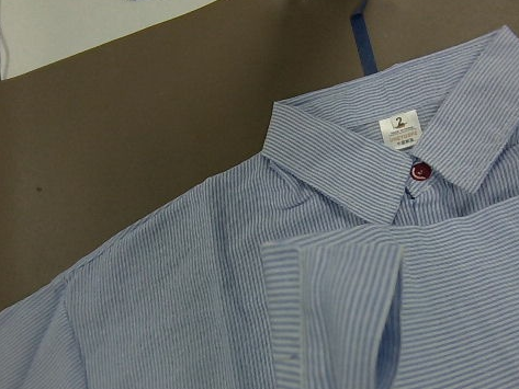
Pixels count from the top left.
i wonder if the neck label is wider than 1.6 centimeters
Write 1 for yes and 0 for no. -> 1
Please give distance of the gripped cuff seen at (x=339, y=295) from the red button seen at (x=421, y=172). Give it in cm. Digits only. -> 17
